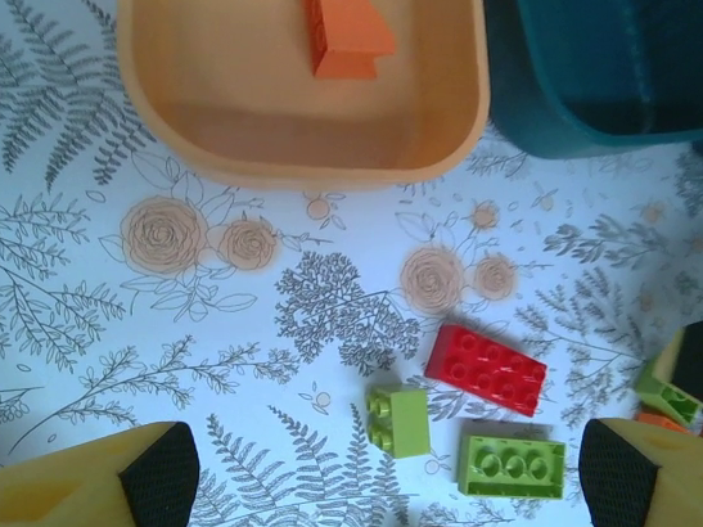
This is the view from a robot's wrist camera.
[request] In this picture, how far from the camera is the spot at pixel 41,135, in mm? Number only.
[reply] 245
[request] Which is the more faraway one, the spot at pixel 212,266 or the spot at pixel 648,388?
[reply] spot at pixel 648,388
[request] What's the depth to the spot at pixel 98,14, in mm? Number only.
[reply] 259
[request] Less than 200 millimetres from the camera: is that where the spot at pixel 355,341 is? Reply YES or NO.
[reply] NO
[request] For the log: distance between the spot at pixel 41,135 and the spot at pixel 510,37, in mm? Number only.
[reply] 241
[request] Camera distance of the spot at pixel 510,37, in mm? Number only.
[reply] 261
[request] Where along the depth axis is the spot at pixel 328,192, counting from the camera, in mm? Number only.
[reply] 280
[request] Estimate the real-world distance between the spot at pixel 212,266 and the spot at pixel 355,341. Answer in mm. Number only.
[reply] 85
